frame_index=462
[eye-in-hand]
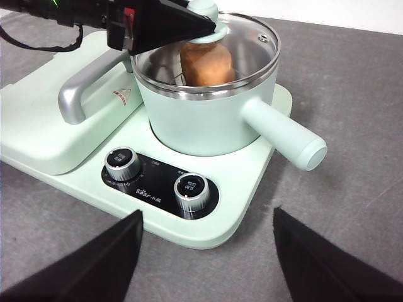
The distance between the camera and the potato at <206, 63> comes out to 299 mm.
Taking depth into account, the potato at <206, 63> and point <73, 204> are 234 mm apart.
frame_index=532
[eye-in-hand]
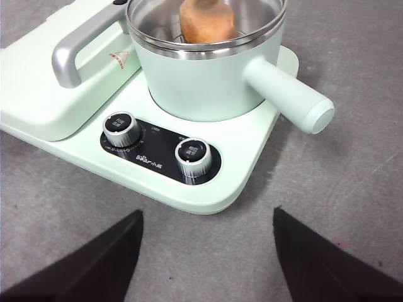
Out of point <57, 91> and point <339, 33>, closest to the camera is point <57, 91>.
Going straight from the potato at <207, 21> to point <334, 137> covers 205 mm.
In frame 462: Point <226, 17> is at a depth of 337 mm.
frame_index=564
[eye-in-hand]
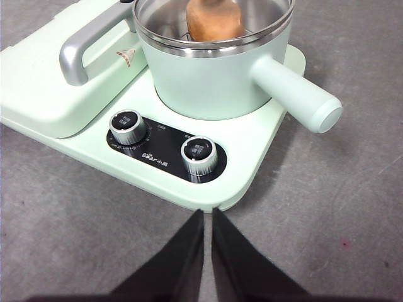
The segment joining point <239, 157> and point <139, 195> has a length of 126 mm.
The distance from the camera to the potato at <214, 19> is 278 mm.
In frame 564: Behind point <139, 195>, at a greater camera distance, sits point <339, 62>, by 110 mm.
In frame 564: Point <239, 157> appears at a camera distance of 276 mm.
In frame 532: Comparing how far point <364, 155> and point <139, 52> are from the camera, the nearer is point <139, 52>.
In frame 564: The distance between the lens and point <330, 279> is 254 mm.
